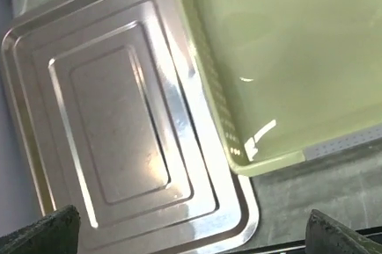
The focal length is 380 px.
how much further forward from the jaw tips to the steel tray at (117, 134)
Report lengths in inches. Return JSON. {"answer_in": 9.3}
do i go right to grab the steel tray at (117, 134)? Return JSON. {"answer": false}
